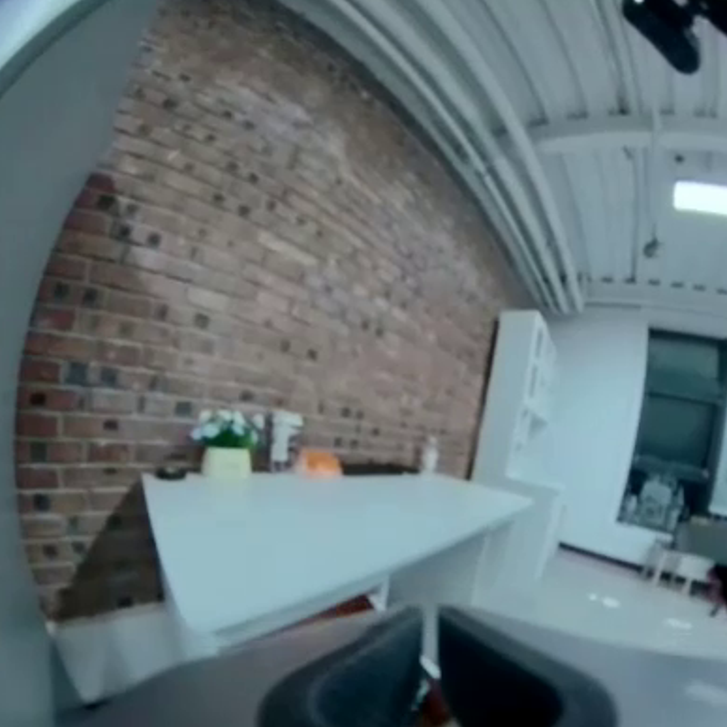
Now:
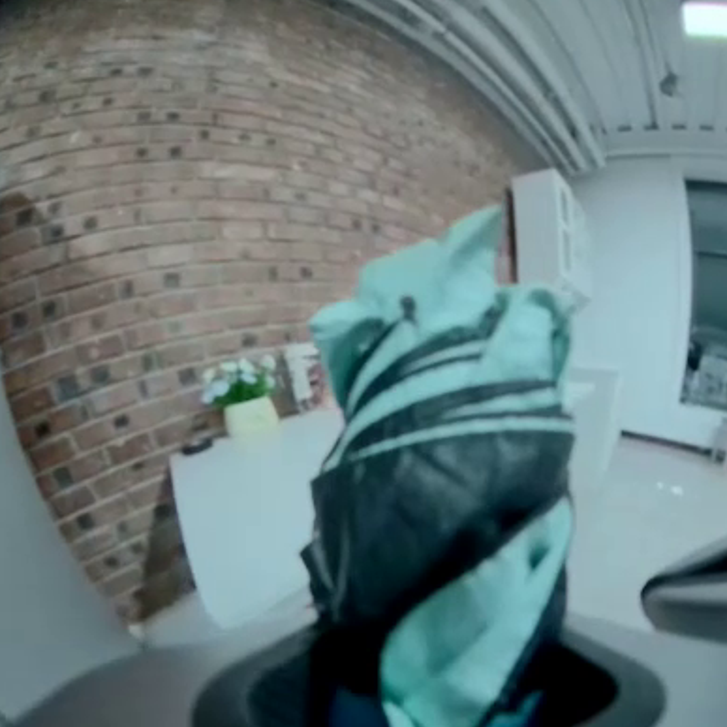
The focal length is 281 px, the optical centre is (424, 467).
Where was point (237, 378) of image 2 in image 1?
[228, 426]
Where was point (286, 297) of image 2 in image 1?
[289, 369]
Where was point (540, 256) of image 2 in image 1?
[510, 381]
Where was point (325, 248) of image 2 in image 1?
[334, 338]
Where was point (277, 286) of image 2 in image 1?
[284, 358]
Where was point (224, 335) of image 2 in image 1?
[228, 384]
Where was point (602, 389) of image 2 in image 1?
[543, 504]
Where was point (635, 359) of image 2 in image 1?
[580, 481]
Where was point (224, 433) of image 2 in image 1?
[198, 469]
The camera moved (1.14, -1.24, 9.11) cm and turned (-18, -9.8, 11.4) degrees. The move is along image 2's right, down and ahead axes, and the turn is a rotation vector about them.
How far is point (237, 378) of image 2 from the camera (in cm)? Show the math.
Same point in image 1: (228, 426)
Lens distortion: too large to triangulate
Depth by eye ≈ 54.5 cm
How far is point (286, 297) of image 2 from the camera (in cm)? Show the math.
Same point in image 1: (289, 369)
Lens distortion: too large to triangulate
Depth by eye ≈ 64.8 cm
